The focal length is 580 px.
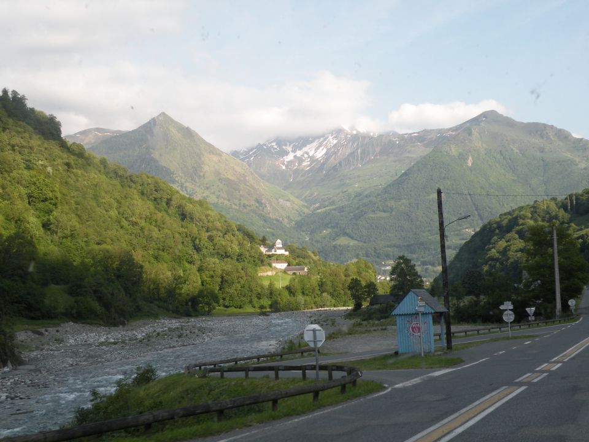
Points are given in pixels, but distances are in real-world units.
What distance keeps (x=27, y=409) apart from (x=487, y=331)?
44.6 m

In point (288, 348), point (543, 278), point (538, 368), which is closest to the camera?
point (538, 368)

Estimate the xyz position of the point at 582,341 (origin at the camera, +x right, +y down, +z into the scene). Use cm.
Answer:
(1762, 737, 3522)

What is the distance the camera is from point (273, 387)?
24.8 meters

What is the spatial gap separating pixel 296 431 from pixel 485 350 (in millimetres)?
26641

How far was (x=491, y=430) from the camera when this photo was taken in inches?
427

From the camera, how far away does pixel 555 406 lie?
42.6 feet

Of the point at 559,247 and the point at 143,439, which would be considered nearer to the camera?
the point at 143,439

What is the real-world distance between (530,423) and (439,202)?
2763 cm

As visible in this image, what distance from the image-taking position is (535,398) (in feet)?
47.1

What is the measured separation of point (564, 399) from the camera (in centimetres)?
1392

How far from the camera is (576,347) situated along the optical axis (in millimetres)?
31078

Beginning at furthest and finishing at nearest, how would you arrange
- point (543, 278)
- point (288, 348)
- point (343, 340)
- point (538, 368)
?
point (543, 278)
point (343, 340)
point (288, 348)
point (538, 368)

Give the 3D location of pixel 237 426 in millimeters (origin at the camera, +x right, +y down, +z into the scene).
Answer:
(-1328, 4818, 13477)

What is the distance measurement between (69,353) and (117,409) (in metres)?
37.3

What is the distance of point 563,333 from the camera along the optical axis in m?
45.4

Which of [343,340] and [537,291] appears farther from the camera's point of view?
[537,291]

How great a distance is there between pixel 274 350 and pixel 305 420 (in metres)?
45.1

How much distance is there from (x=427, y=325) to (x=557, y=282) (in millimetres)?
43882

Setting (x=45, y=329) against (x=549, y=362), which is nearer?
(x=549, y=362)

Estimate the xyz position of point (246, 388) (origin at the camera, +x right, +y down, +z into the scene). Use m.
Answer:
(-2.17, 7.61, 26.22)

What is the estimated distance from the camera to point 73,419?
25625 mm

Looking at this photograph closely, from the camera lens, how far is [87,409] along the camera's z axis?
25.1 m
